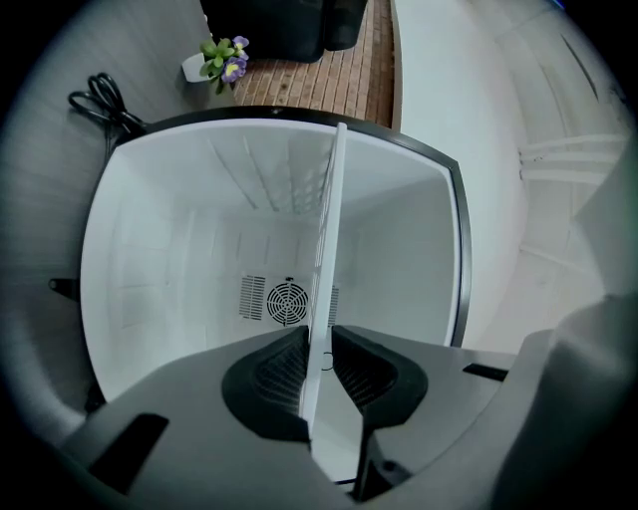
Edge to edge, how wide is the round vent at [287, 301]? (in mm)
81 millimeters

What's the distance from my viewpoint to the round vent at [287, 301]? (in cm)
27.3 centimeters

